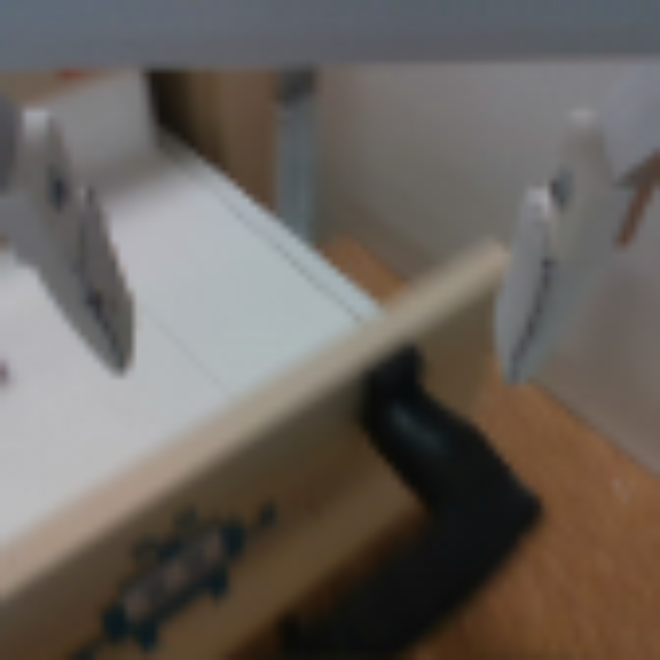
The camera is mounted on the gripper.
Query: Range to the point at <153, 231>?
Result: 41.8 cm
Query: How far off is the point at <451, 467> from whoever took this picture?
Result: 27.8 cm
Query: Going by depth from the camera, is the point at <357, 208> the nearer one relative to the point at <168, 624>?
Result: no
Query: What's the range from the camera to the point at <302, 459>?
Result: 29.9 cm
Query: Give the 3D distance separating the point at <632, 239> and the point at <153, 231>.
Result: 23.7 cm
Query: Distance of the point at <451, 467> relative to the point at <302, 459>?
Result: 5.5 cm
Query: Work out how far the point at <184, 616> is from the camera's viewpoint.
Result: 32.4 cm
Query: Is the point at <632, 239> less than 30 cm from the camera?
Result: no
